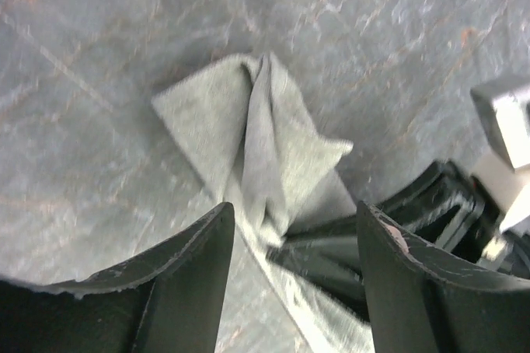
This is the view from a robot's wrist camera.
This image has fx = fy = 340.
Query: If we only count the gripper's forward direction, how far is the cloth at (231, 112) from the fingertips? Report lengths in metres. Reply in plain English.
Result: To be level with the cloth, the gripper must still advance 0.074 m.
Query: what sideways move puts the gripper in line with the cloth? Report lengths in metres. Reply in plain English.
Result: Relative to the jaws, the side-to-side position of the cloth is 0.038 m left.
